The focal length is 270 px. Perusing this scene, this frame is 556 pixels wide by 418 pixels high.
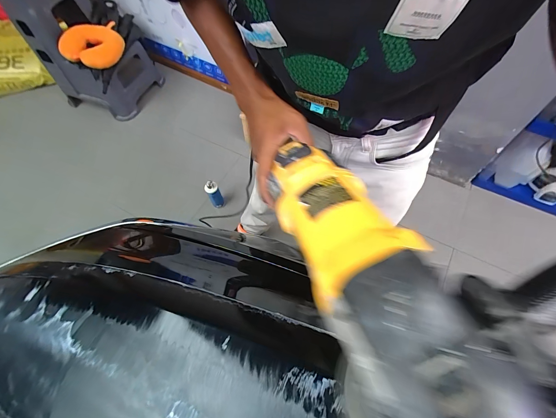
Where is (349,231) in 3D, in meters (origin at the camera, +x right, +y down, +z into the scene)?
(0.057, 0.018, 0.217)

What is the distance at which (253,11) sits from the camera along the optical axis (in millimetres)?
256

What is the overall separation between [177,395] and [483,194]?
1627 millimetres

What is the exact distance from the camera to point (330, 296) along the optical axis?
7.65 inches

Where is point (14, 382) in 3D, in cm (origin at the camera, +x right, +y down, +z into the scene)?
(-31.5, 20.8, 33.3)

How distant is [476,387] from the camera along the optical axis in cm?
14.4

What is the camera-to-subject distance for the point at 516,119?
3.446 ft

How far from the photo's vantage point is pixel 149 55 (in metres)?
1.841

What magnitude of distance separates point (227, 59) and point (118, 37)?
1.539 meters

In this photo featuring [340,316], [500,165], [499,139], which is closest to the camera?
[340,316]

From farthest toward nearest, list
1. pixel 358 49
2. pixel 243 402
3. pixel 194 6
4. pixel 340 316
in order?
pixel 194 6
pixel 243 402
pixel 358 49
pixel 340 316

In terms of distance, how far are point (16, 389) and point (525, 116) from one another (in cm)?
153.6

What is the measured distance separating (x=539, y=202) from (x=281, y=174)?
164.1cm

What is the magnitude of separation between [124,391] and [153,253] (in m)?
0.693

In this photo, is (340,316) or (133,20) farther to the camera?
(133,20)

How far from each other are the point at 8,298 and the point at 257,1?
531 millimetres

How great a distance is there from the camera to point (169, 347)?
32.2cm

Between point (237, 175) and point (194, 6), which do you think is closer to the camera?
point (194, 6)

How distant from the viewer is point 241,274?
106.2cm

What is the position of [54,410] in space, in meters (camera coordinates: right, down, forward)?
(-0.246, 0.222, 0.306)

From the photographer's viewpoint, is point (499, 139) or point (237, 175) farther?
point (237, 175)

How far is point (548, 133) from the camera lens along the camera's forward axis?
105.7 centimetres

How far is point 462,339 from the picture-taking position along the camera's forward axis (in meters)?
0.155
